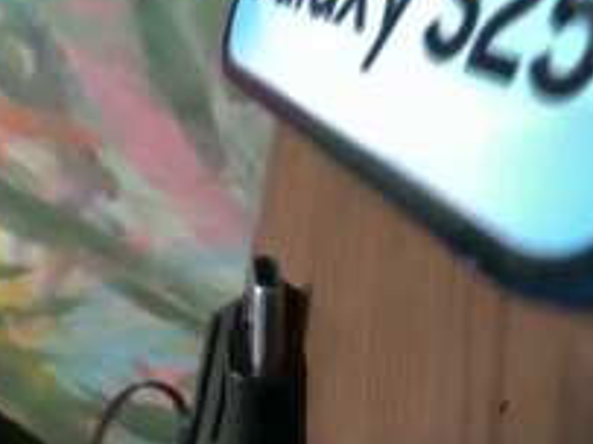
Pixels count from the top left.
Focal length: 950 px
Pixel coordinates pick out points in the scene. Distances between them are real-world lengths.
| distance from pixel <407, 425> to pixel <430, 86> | 37 centimetres |
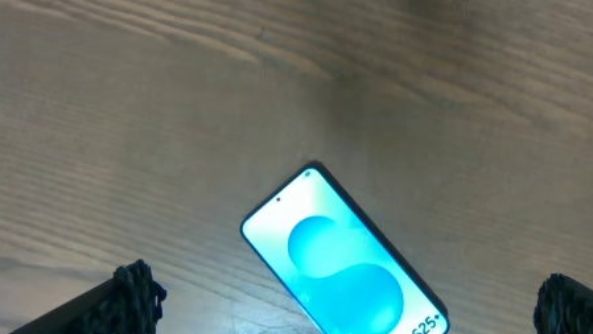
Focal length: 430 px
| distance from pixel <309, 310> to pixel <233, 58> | 20 centimetres |
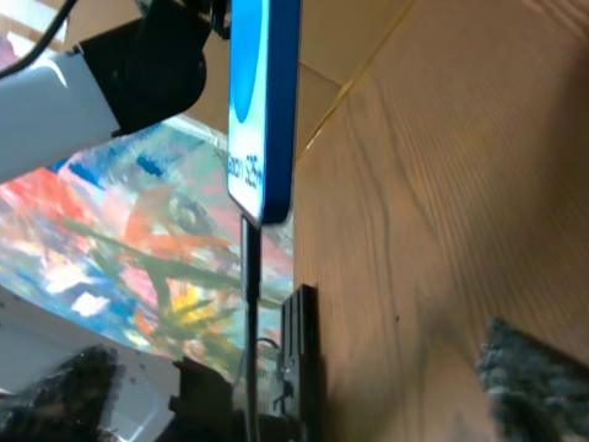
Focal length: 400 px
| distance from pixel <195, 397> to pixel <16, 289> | 111 centimetres |
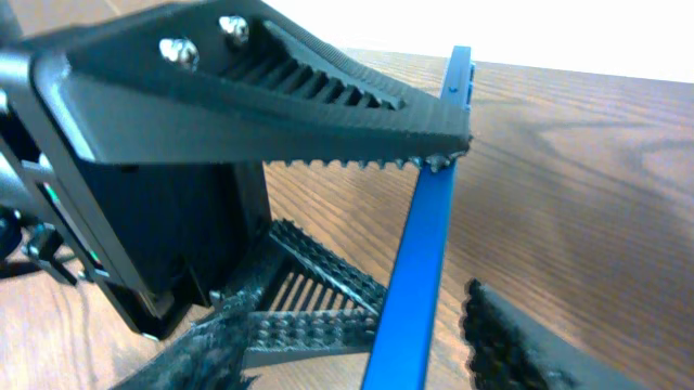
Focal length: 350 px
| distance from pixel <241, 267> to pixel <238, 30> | 9 centimetres |
